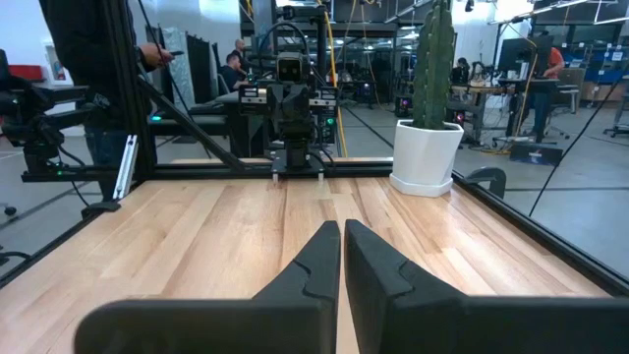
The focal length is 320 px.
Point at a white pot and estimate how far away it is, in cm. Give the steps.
Location: (425, 150)
Edge pixels: (422, 195), (429, 130)
Size in pixels = sqrt((429 - 422)**2 + (195 - 130)**2) = 65 px
Actual size ~ 13.4 cm
Distance = focal length * actual size / size in pixels = 320 * 13.4 / 65 = 66.0 cm
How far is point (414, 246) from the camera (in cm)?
47.5
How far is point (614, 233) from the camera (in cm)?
228.2
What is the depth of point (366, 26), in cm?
567.6
